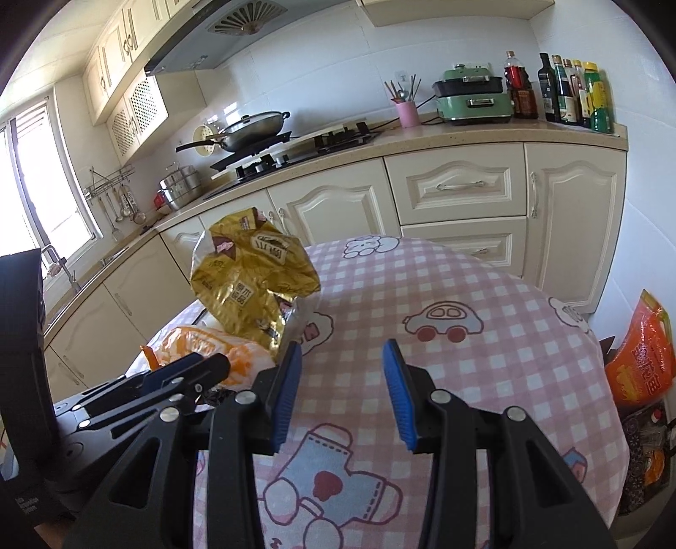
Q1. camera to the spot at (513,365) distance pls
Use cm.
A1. 15.0

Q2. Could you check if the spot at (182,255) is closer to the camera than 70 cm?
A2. no

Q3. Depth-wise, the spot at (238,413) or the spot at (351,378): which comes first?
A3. spot at (238,413)

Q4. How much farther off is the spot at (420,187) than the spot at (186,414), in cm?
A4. 59.4

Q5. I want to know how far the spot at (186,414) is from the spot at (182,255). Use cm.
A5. 137.0

